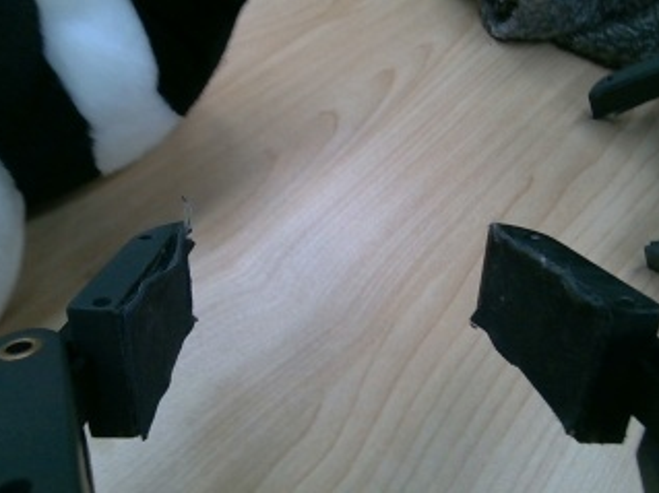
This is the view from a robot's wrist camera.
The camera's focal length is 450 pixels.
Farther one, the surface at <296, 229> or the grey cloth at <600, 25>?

The grey cloth at <600, 25>

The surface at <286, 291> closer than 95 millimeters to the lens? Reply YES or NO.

NO

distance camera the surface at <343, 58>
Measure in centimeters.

~25.2 centimeters

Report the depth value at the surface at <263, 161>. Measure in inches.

~8.2 inches

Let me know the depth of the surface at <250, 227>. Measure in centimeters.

~19.0 centimeters

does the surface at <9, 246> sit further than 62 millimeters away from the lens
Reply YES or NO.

YES

